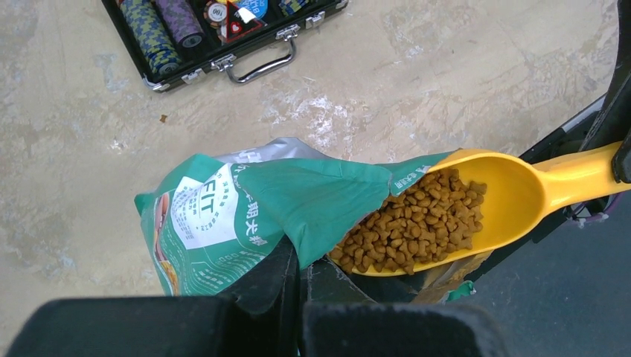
> The surface at (519, 63) and the surface at (263, 277): which is further from the camera? Tell me briefly.
I think the surface at (519, 63).
> what depth is the surface at (184, 107) at
Tell me briefly.
About 45 cm.
> Say the depth of the surface at (269, 229). Tell me briefly.
Somewhere near 15 cm.
